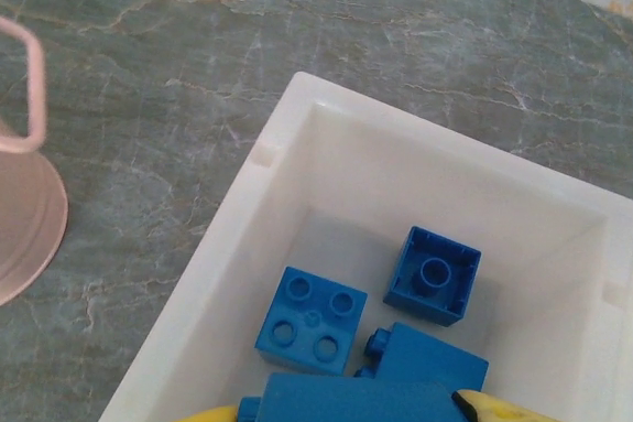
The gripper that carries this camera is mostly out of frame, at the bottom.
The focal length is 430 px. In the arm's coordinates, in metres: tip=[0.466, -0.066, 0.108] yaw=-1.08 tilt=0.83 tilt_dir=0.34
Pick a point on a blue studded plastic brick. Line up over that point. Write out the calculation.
Blue studded plastic brick: pixel (306, 336)
Where the gripper would land: (352, 421)
Error right in the image ≈ -0.009 m
Error up in the image ≈ 0.028 m
Image right, in the arm's axes = (cos(yaw), sin(yaw)) = (cos(-1.08), sin(-1.08)) = (0.471, -0.882)
Image up, in the arm's axes = (-sin(yaw), cos(yaw)) = (0.882, 0.471)
Move = error right × image right + error up × image up = -0.009 × (0.471, -0.882) + 0.028 × (0.882, 0.471) = (0.020, 0.021) m
New position = tip + move = (0.466, -0.066) + (0.020, 0.021) = (0.486, -0.045) m
Length of the move = √(0.020² + 0.021²) = 0.029 m
Lined up to begin with (within 0.02 m)? 0.029 ≥ 0.02, so no
